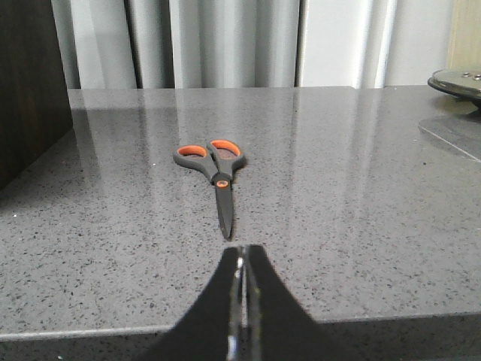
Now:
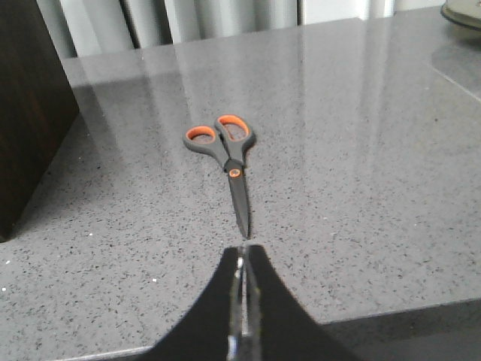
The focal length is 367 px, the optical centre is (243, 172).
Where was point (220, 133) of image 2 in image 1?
[212, 152]
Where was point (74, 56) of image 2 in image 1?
[78, 88]
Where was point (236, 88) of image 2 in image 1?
[231, 124]
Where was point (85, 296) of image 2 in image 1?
[40, 277]
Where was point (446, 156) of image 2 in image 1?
[435, 192]
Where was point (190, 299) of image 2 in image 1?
[158, 289]
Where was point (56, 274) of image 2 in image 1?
[13, 254]
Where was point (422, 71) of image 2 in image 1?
[410, 128]
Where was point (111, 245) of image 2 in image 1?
[80, 234]
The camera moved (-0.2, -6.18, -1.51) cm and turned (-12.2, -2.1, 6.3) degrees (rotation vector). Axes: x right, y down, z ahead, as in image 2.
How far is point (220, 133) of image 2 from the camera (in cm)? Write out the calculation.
Same point in image 1: (212, 152)
Lens distortion: small
With the camera's turn undone = (212, 152) rotated by (12.2, 2.1, -6.3) degrees = (218, 75)
Parallax in y = 75 - 133 = -58 px
Pixels from centre = 75 - 172 = -97 px
Depth = (focal length · move down - pixels from centre · move ahead) / parallax = (367 · (-6.18) - (-97) · (-1.51)) / (-58) = (-2268.06 - 146.47) / (-58) = -2414.53 / (-58) = 41.6 cm
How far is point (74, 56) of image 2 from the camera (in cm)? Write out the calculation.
Same point in image 1: (78, 88)
Lens distortion: small
With the camera's turn undone = (78, 88) rotated by (12.2, 2.1, -6.3) degrees = (70, 22)
Parallax in y = 22 - 56 = -34 px
Pixels from centre = 22 - 172 = -150 px
Depth = (focal length · move down - pixels from centre · move ahead) / parallax = (367 · (-6.18) - (-150) · (-1.51)) / (-34) = (-2268.06 - 226.5) / (-34) = -2494.56 / (-34) = 73.4 cm
